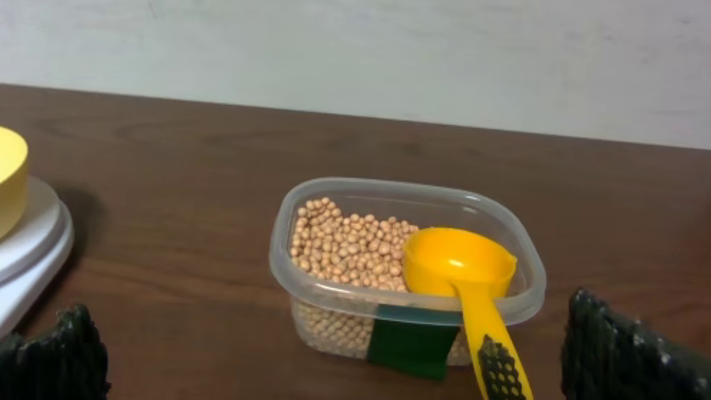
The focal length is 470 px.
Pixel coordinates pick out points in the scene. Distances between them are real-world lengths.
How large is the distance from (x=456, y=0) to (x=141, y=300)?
18.78 inches

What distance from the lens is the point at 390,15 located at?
562 mm

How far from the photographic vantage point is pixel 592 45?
1.964 ft

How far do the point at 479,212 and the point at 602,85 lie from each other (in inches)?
16.17

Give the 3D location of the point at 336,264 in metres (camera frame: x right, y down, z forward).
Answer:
(-0.013, 0.040, 0.293)

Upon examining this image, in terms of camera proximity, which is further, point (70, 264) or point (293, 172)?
point (293, 172)

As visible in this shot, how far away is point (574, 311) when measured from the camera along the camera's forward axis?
0.10 metres

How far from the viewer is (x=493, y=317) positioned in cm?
23.4

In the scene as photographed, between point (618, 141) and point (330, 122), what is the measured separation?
0.41 m

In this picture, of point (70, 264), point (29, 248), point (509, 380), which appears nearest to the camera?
point (509, 380)

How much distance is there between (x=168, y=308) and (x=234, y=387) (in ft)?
0.26

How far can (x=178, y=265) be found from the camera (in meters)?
0.34

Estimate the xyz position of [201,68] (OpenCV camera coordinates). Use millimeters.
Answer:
(-198, -170, 579)

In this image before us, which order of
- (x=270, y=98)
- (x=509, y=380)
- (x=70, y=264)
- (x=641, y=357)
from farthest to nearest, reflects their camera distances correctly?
1. (x=270, y=98)
2. (x=70, y=264)
3. (x=509, y=380)
4. (x=641, y=357)

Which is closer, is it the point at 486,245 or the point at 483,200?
the point at 486,245

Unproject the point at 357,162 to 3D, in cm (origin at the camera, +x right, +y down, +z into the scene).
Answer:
(0.1, -4.2, 52.1)

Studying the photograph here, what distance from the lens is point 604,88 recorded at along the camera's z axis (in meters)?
0.63

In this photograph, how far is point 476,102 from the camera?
631 millimetres

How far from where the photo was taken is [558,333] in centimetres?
34.3

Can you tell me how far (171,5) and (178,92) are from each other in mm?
110

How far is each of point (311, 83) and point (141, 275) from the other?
1.162ft

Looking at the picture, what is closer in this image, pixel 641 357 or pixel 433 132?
pixel 641 357

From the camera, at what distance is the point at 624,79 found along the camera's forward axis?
62.6cm
